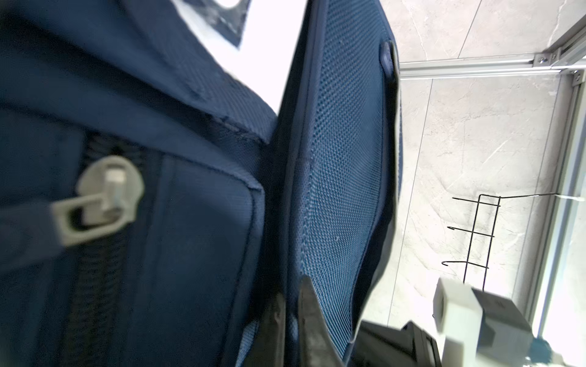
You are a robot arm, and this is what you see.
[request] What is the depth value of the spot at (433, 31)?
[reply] Around 47.1 cm.
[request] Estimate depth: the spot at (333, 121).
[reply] Somewhere near 9.4 cm.
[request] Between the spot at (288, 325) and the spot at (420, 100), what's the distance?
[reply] About 73.4 cm, straight-line.
